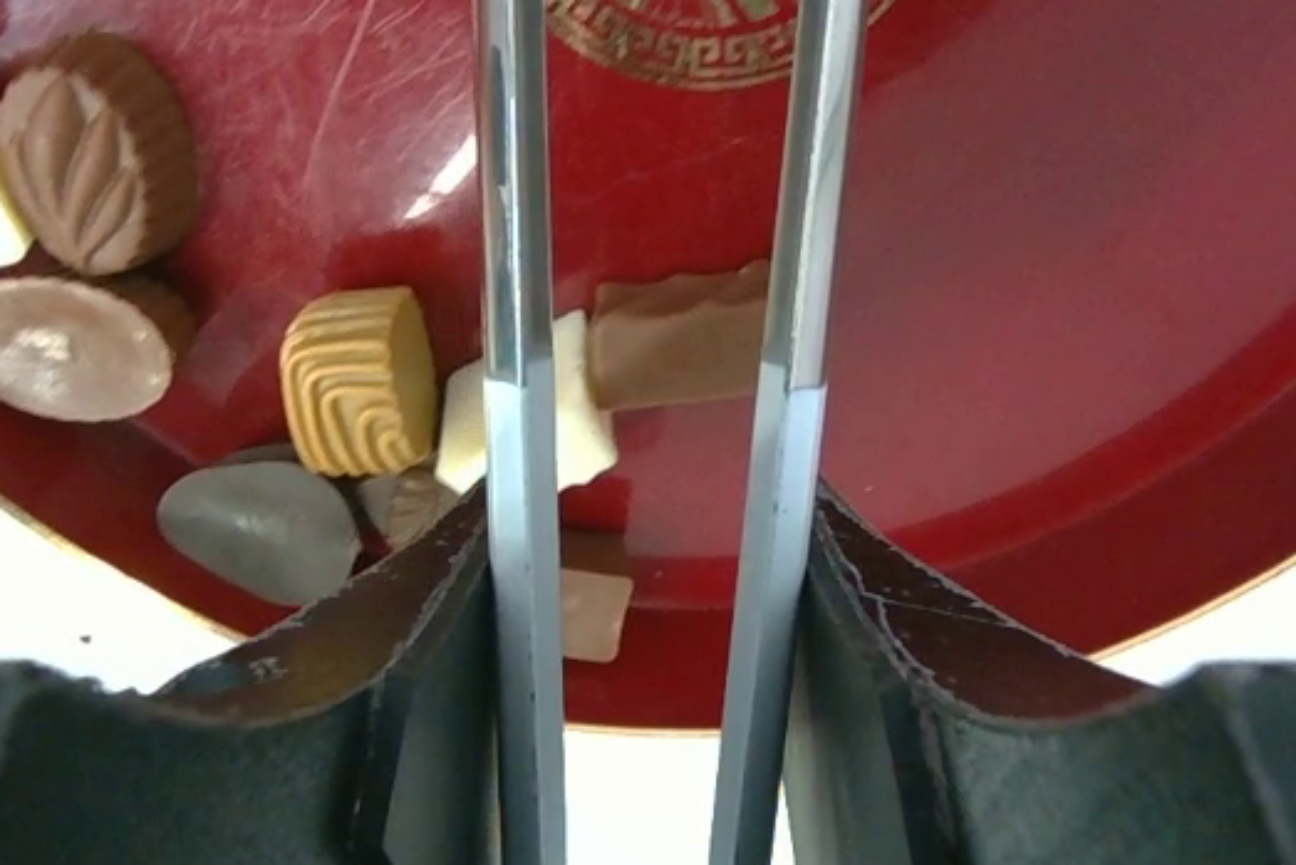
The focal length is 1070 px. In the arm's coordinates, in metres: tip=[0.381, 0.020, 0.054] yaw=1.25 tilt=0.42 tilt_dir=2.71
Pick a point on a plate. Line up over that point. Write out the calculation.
Plate: pixel (1282, 159)
Spot straight below the gripper: (645, 395)
Gap right in the image ~ 0.105 m
Gap up in the image ~ 0.032 m
Image right, in the arm's axes = (cos(yaw), sin(yaw)) = (cos(1.25), sin(1.25)) = (0.315, 0.949)
Image up, in the arm's axes = (-sin(yaw), cos(yaw)) = (-0.949, 0.315)
Move = gap right * image right + gap up * image up = 0.105 * (0.315, 0.949) + 0.032 * (-0.949, 0.315) = (0.003, 0.110) m
Target = tip + move = (0.381, 0.020) + (0.003, 0.110) = (0.384, 0.130) m
Distance to move = sqrt(0.003**2 + 0.110**2) = 0.110 m
Lined up to begin with (within 0.02 m)? 0.110 >= 0.02, so no
